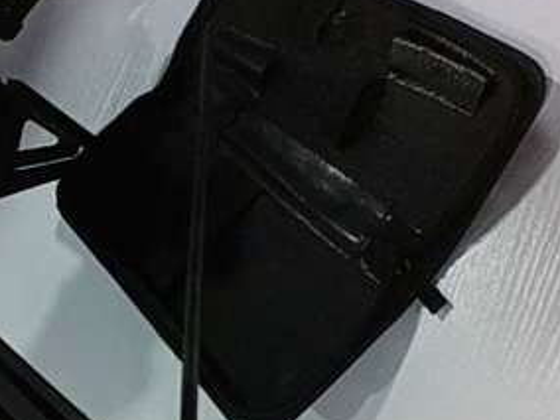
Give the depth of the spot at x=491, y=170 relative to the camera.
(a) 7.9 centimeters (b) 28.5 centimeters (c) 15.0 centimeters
b
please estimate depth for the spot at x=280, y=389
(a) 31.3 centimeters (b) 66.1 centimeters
a
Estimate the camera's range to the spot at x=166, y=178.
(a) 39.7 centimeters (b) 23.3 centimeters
a
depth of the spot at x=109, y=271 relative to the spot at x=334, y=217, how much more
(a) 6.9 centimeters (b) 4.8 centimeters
a
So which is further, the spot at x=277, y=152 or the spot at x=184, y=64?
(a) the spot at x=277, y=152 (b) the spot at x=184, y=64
b
